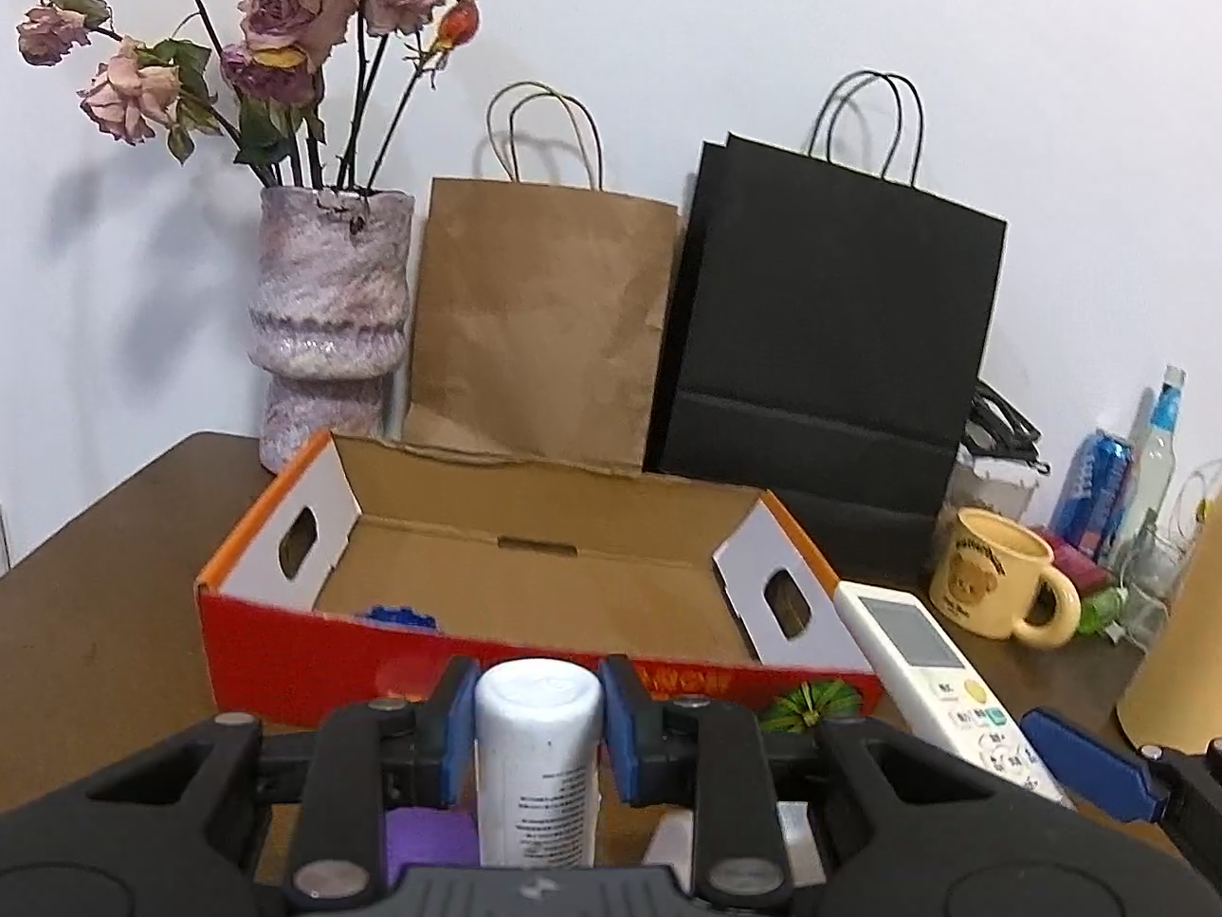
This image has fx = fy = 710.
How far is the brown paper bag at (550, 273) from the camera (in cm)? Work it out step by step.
True span ≈ 20.7 cm
Endpoints: (422, 255), (667, 291)
Span in the image = sqrt((667 - 422)^2 + (291 - 255)^2) = 248 px
Depth = focal length * true span / span in the image = 710 * 20.7 / 248 = 59.3 cm
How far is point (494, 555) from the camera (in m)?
0.507
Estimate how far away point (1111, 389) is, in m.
0.606
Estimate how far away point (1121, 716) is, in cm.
38.2
